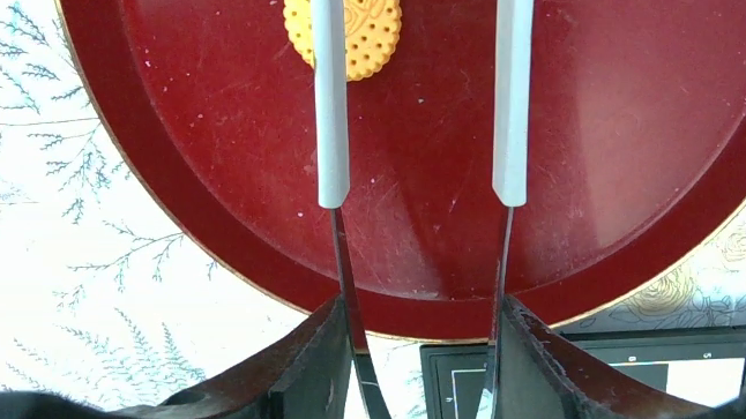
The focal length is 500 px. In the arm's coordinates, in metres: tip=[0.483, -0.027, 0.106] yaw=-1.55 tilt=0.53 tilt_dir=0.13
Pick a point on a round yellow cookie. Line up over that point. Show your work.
Round yellow cookie: pixel (372, 7)
Where the gripper would land: (439, 213)
Gap right in the image ≈ -0.026 m
Gap up in the image ≈ 0.090 m
Image right, in the arm's axes = (cos(yaw), sin(yaw)) = (cos(-1.55), sin(-1.55)) = (0.021, -1.000)
Image up, in the arm's axes = (-sin(yaw), cos(yaw)) = (1.000, 0.021)
Move = gap right · image right + gap up · image up = -0.026 · (0.021, -1.000) + 0.090 · (1.000, 0.021) = (0.089, 0.028) m
New position = tip + move = (0.483, -0.027) + (0.089, 0.028) = (0.572, 0.001) m
Length of the move = √(0.089² + 0.028²) = 0.093 m
Already lined up (within 0.02 m)? 0.093 ≥ 0.02, so no
